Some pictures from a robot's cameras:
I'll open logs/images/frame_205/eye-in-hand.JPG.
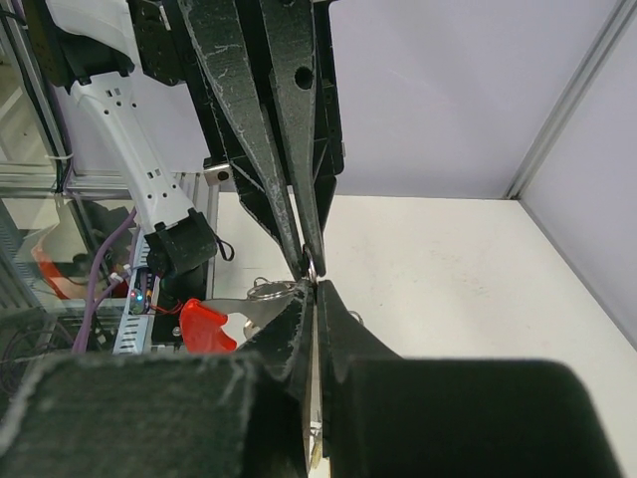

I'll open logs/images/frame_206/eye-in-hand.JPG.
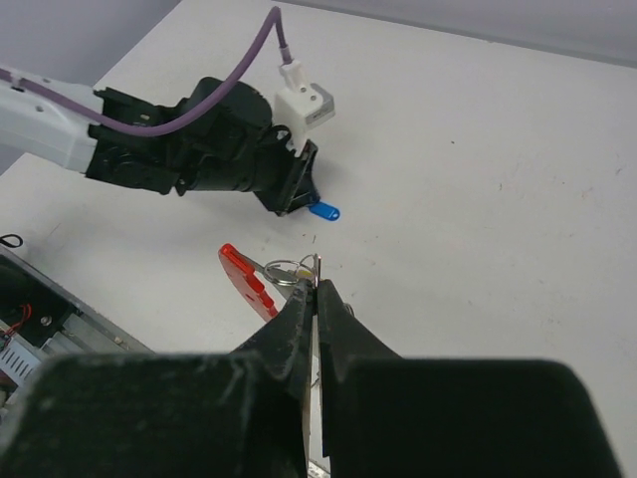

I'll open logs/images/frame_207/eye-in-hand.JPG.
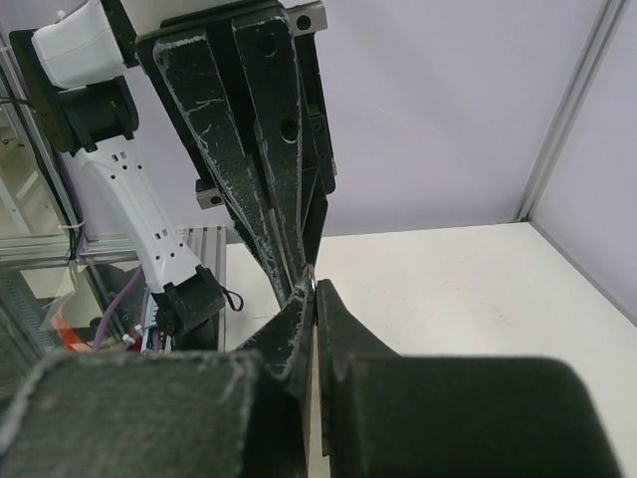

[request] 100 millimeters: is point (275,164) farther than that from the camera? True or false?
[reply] true
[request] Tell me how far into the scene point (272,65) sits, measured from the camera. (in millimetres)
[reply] That's 145 millimeters.
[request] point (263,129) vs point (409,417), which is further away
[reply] My answer is point (263,129).
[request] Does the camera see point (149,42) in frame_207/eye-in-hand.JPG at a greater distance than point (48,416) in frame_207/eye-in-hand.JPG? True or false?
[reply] true
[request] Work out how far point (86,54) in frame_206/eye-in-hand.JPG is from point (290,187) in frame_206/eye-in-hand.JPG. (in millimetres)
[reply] I'd say 675 millimeters.
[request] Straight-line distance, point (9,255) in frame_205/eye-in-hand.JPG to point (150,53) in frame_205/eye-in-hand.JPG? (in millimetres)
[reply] Around 797 millimeters.
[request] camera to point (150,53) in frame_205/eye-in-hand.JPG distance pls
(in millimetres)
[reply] That's 294 millimeters.
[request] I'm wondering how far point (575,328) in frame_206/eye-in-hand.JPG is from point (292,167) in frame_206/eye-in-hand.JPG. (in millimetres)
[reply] roughly 367 millimeters
